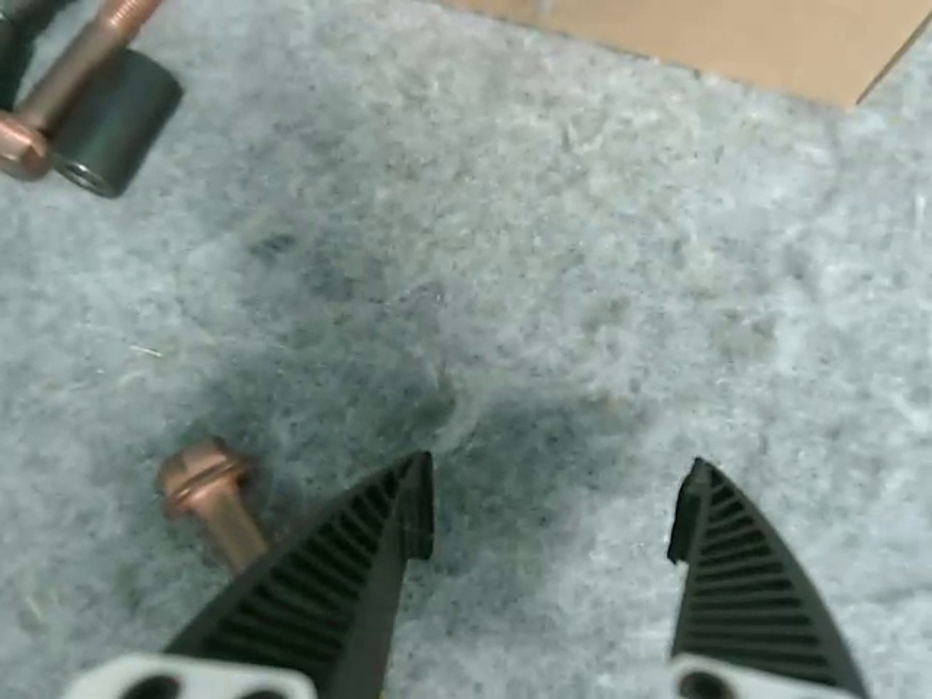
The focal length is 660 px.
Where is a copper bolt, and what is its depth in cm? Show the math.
Pixel: (198, 479)
Endpoints: (193, 446), (224, 557)
Size in the image = sqrt((224 - 193)**2 + (557 - 446)**2) = 115 px
Real size ~ 2.4 cm
Distance = focal length * real size / size in the image = 660 * 2.4 / 115 = 13.8 cm
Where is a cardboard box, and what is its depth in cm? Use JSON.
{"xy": [817, 50], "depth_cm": 16.4}
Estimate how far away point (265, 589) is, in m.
0.088
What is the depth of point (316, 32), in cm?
18.4
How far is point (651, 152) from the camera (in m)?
0.174
